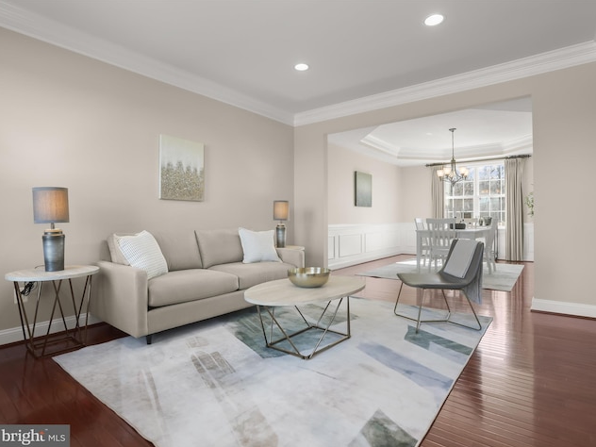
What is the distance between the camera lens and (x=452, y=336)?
294cm

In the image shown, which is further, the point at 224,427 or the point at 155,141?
the point at 155,141

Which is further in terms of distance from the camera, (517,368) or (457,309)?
(457,309)

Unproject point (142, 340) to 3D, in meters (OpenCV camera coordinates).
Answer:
(-1.31, 0.99, 2.89)

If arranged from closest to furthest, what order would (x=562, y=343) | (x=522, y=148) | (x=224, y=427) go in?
(x=224, y=427) → (x=562, y=343) → (x=522, y=148)

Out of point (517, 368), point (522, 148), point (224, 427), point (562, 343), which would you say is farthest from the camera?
point (522, 148)

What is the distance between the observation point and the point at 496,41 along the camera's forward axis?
3339 millimetres

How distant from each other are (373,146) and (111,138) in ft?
17.9

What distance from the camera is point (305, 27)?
3.09 meters

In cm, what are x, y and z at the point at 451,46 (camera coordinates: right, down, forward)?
(154, -177, 342)

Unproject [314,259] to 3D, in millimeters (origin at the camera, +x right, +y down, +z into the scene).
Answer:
(268, 590, 5541)

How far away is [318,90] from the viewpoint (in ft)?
15.0

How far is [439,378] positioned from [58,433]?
2132mm

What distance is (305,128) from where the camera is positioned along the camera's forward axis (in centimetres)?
563

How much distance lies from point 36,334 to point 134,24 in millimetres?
2851

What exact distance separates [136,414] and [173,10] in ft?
9.70

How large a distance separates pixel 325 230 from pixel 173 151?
2.61 m

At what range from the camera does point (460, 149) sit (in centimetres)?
836

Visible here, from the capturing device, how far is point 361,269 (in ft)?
22.3

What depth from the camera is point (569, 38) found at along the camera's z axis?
3.29 metres

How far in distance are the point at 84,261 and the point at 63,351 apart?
880mm

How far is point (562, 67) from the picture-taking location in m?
3.57

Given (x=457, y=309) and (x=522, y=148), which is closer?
(x=457, y=309)
